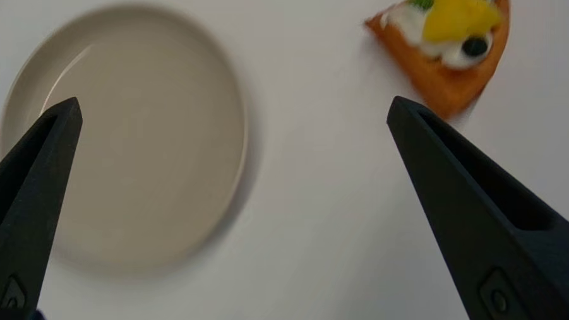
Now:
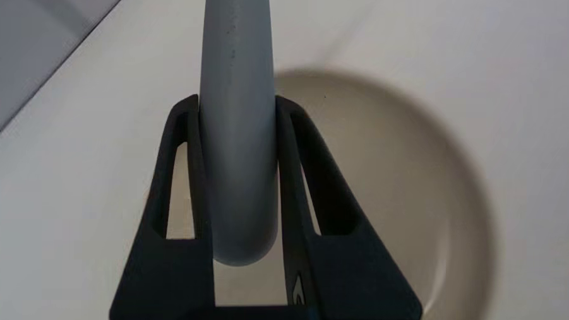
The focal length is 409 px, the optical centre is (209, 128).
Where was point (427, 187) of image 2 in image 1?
[213, 80]
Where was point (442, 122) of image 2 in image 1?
[201, 22]
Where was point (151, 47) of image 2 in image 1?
[6, 31]
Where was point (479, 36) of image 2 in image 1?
out of view
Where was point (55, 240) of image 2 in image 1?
out of view
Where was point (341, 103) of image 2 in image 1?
[142, 32]
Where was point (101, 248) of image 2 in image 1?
out of view
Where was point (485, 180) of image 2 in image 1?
[263, 64]
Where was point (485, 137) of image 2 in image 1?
[258, 30]
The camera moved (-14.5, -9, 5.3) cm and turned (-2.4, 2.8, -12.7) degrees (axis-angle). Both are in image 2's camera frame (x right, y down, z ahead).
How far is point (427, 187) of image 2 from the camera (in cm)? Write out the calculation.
Same point in image 1: (213, 80)
Lens distortion: small
With the camera's turn undone = (213, 80) rotated by (2.4, -2.8, 12.7) degrees = (206, 63)
Parallax in x = 206 - 427 = -221 px
Pixels from centre = 206 - 209 = -3 px
Depth = (focal length * move right - pixels from centre * move ahead) / parallax = (409 * (-14.5) - (-3) * 5.3) / (-221) = (-5930.5 - (-15.9)) / (-221) = -5914.6 / (-221) = 26.8 cm
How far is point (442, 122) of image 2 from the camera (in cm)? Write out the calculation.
Same point in image 1: (201, 22)
Lens distortion: small
With the camera's turn undone = (201, 22) rotated by (2.4, -2.8, 12.7) degrees = (207, 2)
Parallax in x = 207 - 442 = -235 px
Pixels from centre = 207 - 209 = -2 px
Depth = (focal length * move right - pixels from centre * move ahead) / parallax = (409 * (-14.5) - (-2) * 5.3) / (-235) = (-5930.5 - (-10.6)) / (-235) = -5919.9 / (-235) = 25.2 cm
